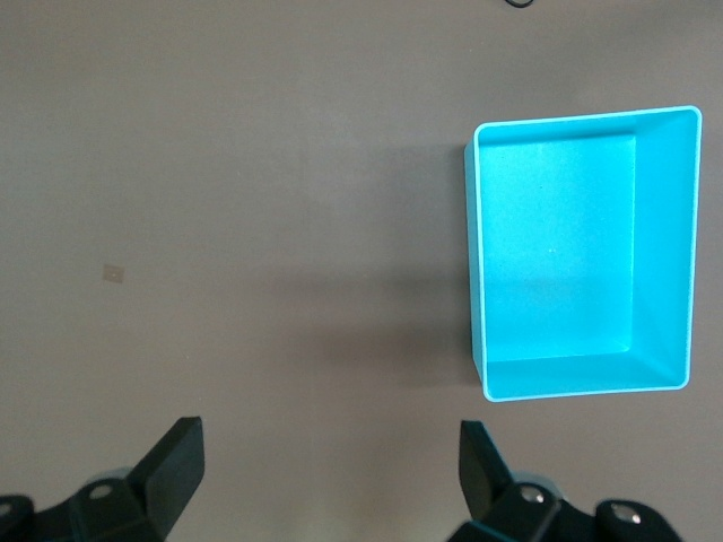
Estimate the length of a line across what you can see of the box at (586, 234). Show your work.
Real span ≈ 32.5 cm
Edge pixels: (582, 116), (593, 393)
Span in the image = √((593 - 582)² + (393 - 116)²) = 277 px
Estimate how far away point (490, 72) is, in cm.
56.0
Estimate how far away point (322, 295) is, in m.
0.604
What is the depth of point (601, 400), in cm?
62.4
